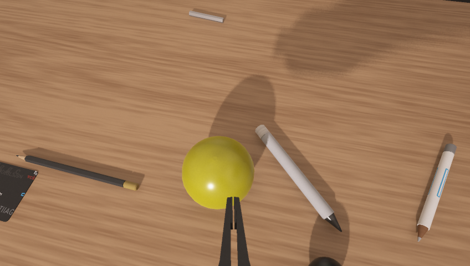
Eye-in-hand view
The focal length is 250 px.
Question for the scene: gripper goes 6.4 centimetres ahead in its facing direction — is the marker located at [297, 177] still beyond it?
Yep
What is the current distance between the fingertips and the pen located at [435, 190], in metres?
Approx. 0.217 metres
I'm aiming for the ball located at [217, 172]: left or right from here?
Left
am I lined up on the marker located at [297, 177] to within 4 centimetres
Nope
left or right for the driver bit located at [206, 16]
Left
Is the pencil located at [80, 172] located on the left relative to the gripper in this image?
Yep
